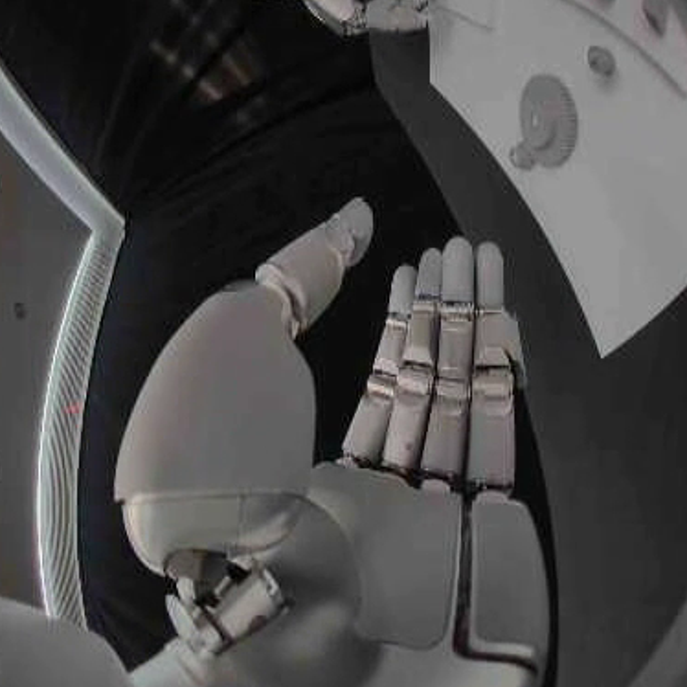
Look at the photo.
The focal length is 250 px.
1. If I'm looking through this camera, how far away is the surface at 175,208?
124.2 centimeters.
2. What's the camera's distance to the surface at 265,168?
111.1 centimeters.
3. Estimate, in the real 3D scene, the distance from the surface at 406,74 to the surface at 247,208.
94.3 centimeters.
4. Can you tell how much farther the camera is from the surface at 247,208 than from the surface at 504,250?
80.5 centimeters.
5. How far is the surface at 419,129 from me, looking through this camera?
44.7 centimeters.
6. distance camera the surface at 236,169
119.7 centimeters.
